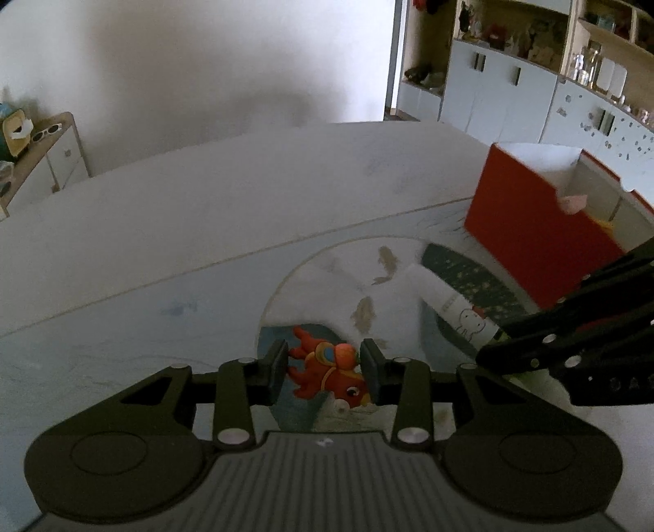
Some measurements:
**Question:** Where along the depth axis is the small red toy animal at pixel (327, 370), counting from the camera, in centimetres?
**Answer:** 15.8 cm.

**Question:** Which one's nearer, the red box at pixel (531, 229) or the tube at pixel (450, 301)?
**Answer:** The tube.

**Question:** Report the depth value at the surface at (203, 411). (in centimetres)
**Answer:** 18.0 cm.

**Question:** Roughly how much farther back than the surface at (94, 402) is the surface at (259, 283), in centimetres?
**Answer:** 8.7 cm.

